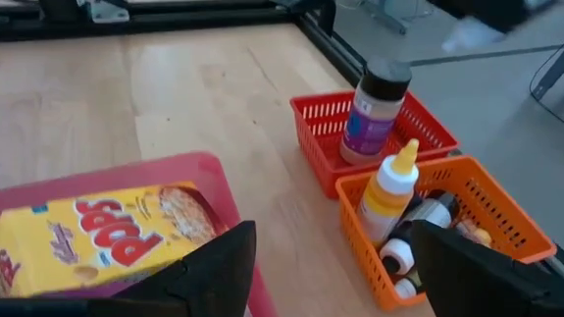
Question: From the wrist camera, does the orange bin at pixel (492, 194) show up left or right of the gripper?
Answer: Pretty sure it's right.

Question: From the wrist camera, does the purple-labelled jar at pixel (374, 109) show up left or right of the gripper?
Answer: Pretty sure it's right.

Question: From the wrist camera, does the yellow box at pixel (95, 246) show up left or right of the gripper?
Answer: Pretty sure it's left.

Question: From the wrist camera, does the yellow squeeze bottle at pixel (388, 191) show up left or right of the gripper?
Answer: Pretty sure it's right.

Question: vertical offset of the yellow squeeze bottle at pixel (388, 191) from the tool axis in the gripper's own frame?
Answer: The TCP, moving up or down in the end effector's frame to center on the yellow squeeze bottle at pixel (388, 191), needs to go 3.4 centimeters down.

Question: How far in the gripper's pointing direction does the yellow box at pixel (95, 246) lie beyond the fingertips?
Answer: The yellow box at pixel (95, 246) is 6.1 centimeters ahead.

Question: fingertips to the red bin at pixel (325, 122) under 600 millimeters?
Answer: Yes.

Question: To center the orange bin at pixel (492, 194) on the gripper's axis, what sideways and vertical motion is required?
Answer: The in-plane displacement from the gripper axis to the orange bin at pixel (492, 194) amounts to 16.6 centimeters right and 6.1 centimeters down.

